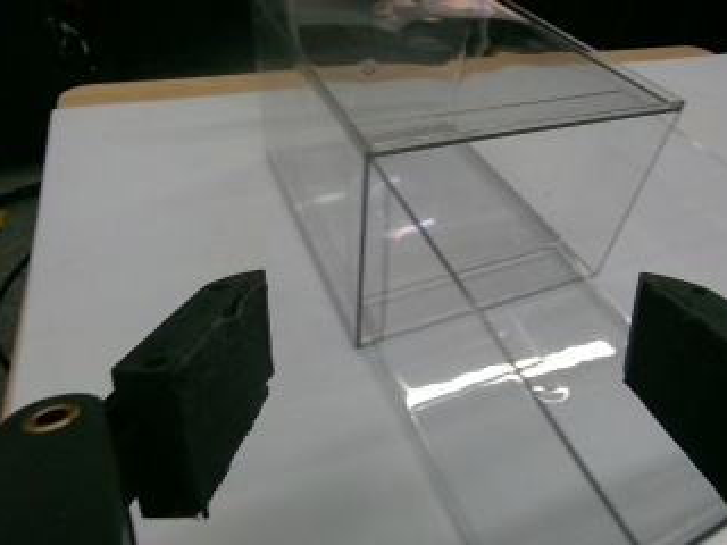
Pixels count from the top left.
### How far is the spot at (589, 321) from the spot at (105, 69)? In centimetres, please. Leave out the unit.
134.4

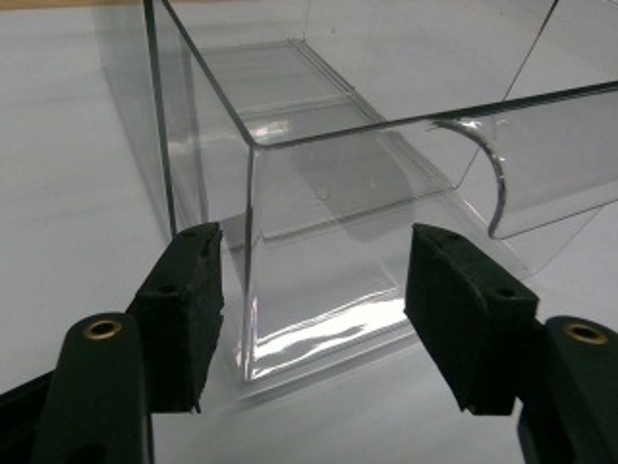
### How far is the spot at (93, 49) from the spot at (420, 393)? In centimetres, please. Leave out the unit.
31.0

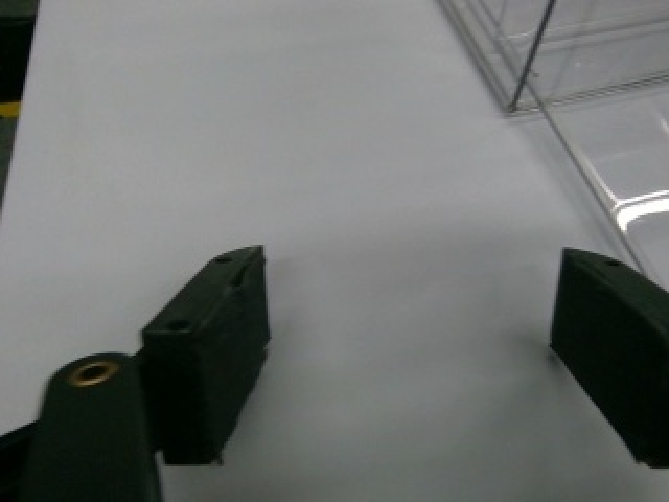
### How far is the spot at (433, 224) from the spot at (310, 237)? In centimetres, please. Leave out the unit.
3.5

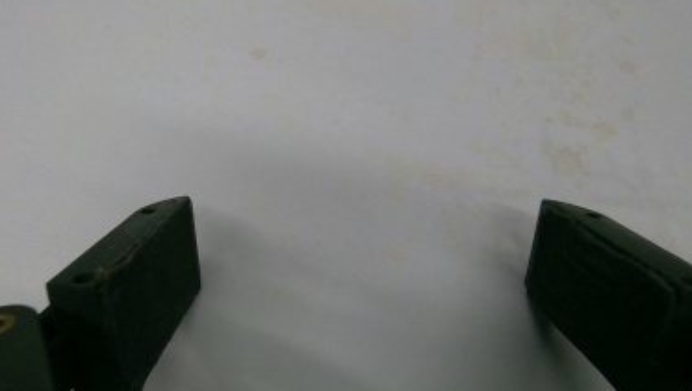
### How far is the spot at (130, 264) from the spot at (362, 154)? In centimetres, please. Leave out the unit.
7.6

